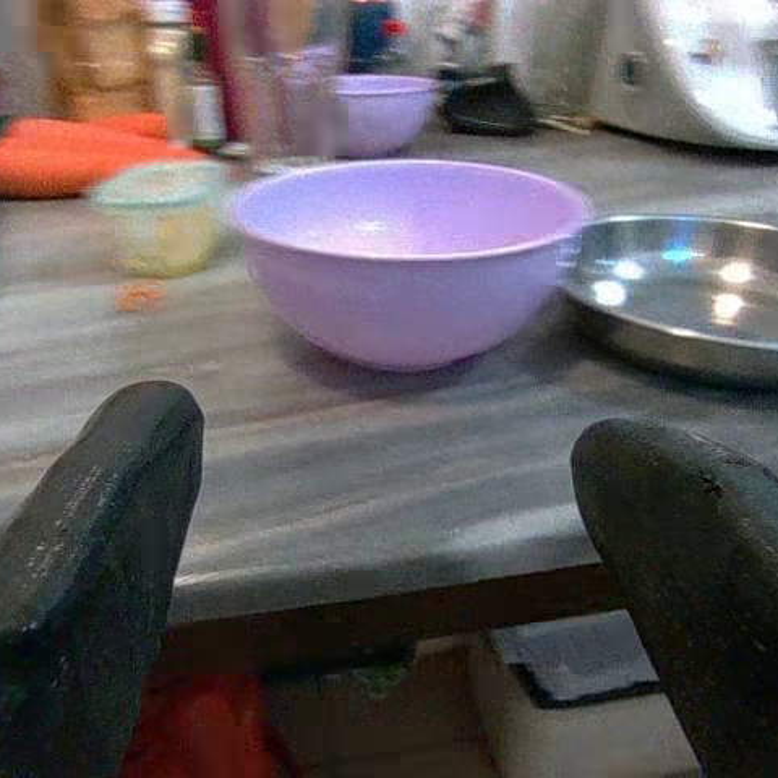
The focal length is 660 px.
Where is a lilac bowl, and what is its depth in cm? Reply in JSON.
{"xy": [407, 266], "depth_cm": 21.1}
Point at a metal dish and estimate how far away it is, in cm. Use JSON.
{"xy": [707, 299], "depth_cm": 31.5}
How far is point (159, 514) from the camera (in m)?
0.080
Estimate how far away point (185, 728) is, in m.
0.423
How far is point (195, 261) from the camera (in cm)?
37.4
